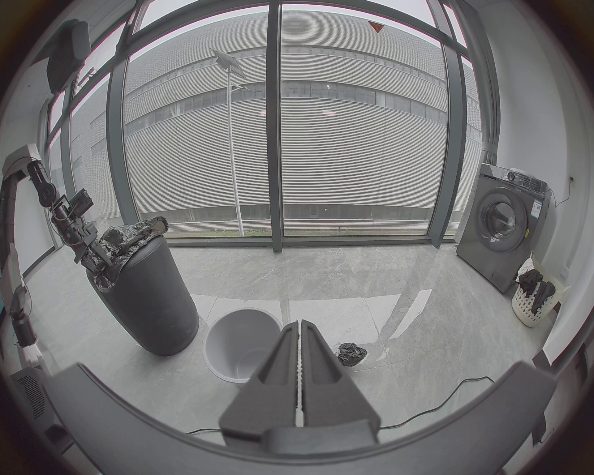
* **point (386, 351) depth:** 5.7 inches
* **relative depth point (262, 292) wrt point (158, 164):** -2.3 inches
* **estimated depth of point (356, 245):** 13.9 inches
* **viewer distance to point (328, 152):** 11.7 inches
